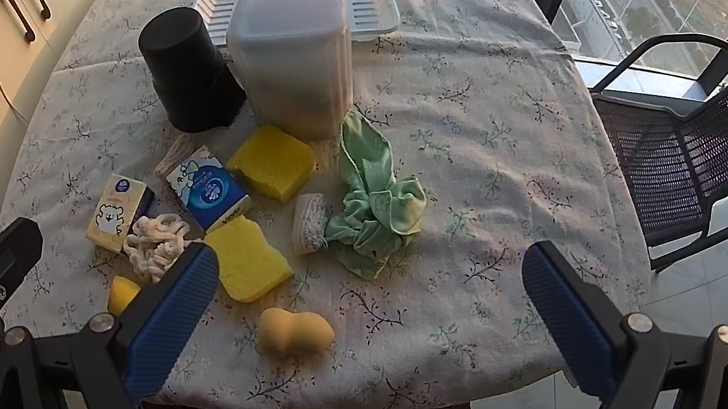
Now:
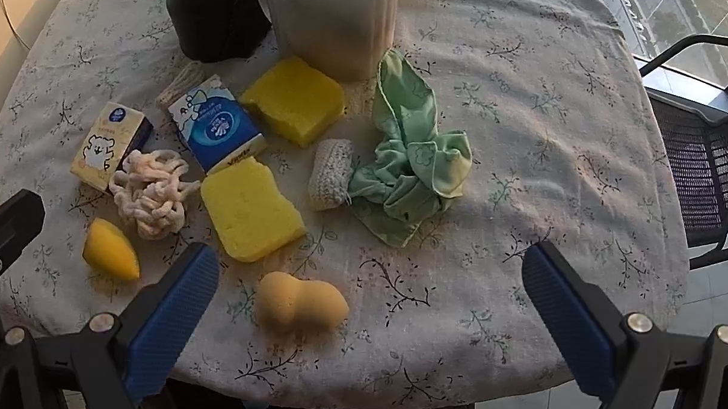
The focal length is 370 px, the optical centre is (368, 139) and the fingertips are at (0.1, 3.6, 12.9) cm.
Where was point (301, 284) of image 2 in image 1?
[293, 316]
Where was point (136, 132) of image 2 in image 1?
[140, 200]
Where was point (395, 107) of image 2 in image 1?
[357, 162]
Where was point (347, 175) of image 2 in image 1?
[322, 224]
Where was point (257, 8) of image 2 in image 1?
[231, 79]
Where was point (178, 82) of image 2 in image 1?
[172, 154]
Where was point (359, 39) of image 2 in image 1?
[321, 107]
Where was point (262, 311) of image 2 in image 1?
[263, 341]
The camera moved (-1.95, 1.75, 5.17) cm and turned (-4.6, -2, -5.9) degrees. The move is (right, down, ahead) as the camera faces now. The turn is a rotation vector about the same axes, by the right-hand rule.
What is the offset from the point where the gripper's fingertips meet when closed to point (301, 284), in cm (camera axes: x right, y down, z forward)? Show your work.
Same point in image 1: (293, 316)
Lens distortion: too large to triangulate
Estimated depth ≈ 21.4 cm
Right of the camera ≈ -4.2 cm
Down from the camera ≈ 9.0 cm
From the fingertips = (right, down, depth) − fingertips = (-4.2, 9.0, 21.4) − (0.1, 3.6, 12.9) = (-4.3, 5.4, 8.5) cm
Between the fingers? no
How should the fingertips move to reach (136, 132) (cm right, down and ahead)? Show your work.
Same point in image 1: (140, 200)
Lens distortion: too large to triangulate
Estimated depth ≈ 26.5 cm
Right of the camera ≈ -19.4 cm
Down from the camera ≈ -0.6 cm
From the fingertips = (right, down, depth) − fingertips = (-19.4, -0.6, 26.5) − (0.1, 3.6, 12.9) = (-19.5, -4.2, 13.6) cm
Between the fingers? no
